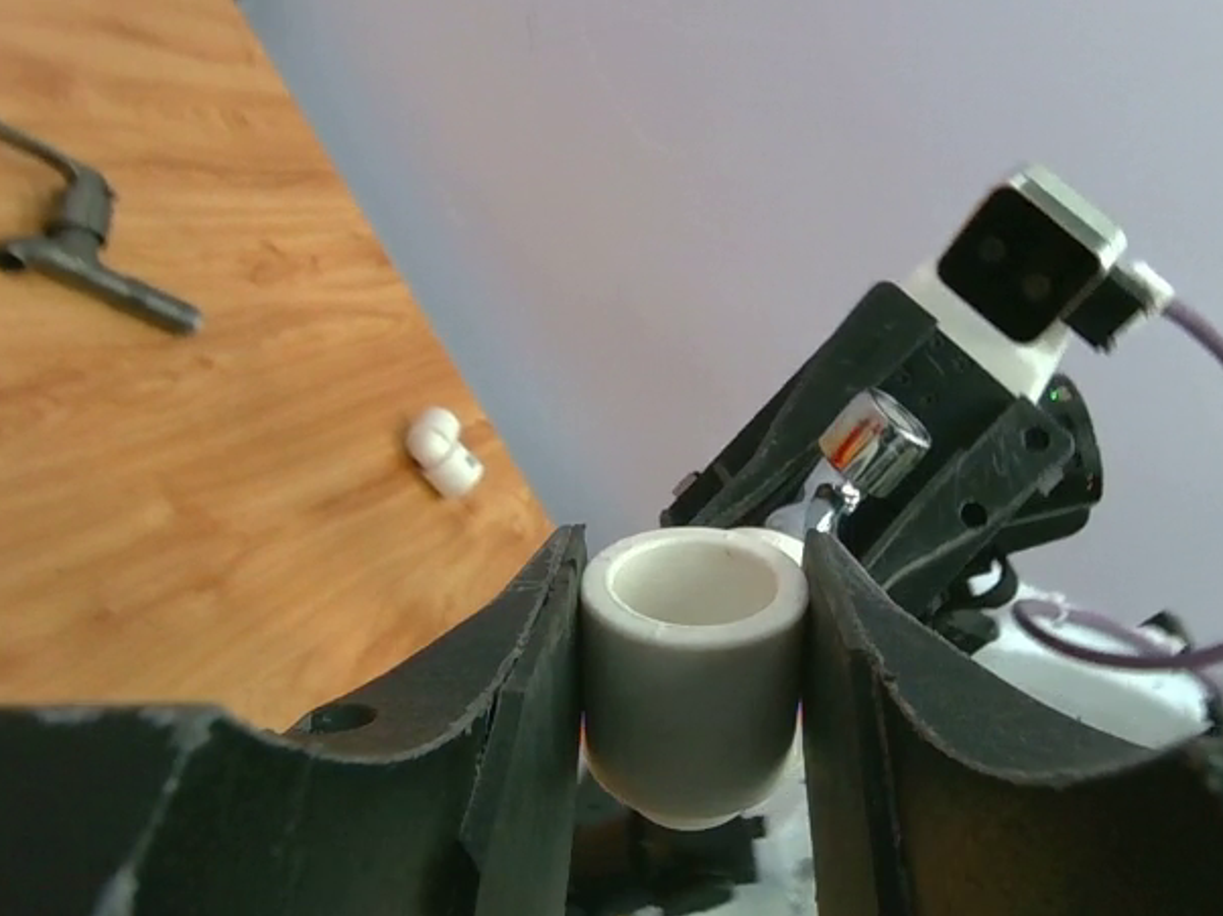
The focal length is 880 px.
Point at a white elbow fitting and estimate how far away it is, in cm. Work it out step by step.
Pixel: (452, 470)
Edge pixels: (420, 417), (468, 489)
Span in pixels = sqrt((468 - 420)^2 + (489 - 417)^2) = 87 px
Real span ≈ 6.6 cm
Depth = focal length * real span / span in pixels = 880 * 6.6 / 87 = 66.8 cm
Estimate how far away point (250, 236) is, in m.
0.622
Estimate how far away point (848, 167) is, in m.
0.741
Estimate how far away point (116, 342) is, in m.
0.482
